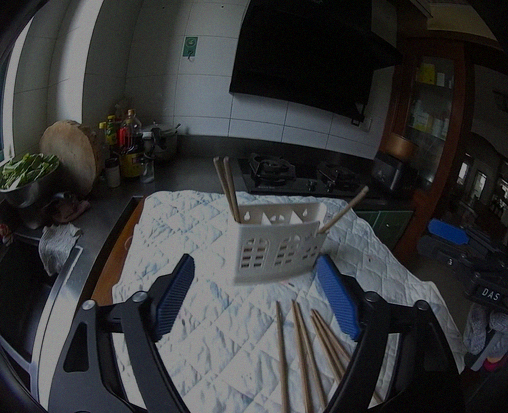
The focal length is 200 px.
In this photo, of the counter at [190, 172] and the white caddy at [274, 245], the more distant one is the counter.
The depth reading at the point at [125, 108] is 0.790 meters.
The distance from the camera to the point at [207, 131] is 1.038 meters.
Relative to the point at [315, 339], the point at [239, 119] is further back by 0.781 meters.
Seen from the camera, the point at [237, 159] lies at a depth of 1.087 meters.
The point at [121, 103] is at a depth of 0.732 meters.
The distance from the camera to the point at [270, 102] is 1.018 meters.
